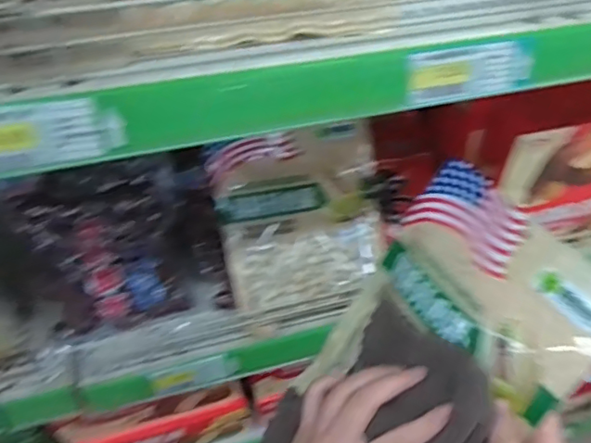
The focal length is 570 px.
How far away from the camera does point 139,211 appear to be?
0.618m

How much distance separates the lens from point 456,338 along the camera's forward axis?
0.397m

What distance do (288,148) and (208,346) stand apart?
23.3 cm

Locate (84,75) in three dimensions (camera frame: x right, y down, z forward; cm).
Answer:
(-12.0, -8.6, 34.7)

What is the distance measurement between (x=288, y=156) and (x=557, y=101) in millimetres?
287

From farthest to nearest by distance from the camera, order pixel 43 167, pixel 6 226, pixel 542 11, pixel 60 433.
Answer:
pixel 60 433
pixel 6 226
pixel 542 11
pixel 43 167

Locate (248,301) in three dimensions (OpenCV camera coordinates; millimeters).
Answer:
(-49, 89, 642)

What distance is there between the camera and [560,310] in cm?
35.2

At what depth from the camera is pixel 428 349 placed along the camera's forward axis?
0.407 meters

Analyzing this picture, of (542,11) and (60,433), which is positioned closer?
(542,11)

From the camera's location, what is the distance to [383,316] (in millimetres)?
439

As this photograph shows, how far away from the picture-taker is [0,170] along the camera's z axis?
349mm

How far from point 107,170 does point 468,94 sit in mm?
391

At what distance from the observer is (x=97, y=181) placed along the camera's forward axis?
615 mm

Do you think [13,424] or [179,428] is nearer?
[13,424]

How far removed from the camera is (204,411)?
86.3 centimetres

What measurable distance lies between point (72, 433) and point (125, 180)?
0.415 meters

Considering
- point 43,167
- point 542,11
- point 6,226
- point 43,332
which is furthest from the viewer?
point 43,332

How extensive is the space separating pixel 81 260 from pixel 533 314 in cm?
44.7

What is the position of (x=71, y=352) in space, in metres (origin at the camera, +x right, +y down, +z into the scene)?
(-0.234, 0.140, 0.648)

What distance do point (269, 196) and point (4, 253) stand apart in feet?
0.859

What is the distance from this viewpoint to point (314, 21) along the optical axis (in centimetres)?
37.5

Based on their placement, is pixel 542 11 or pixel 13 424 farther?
pixel 13 424
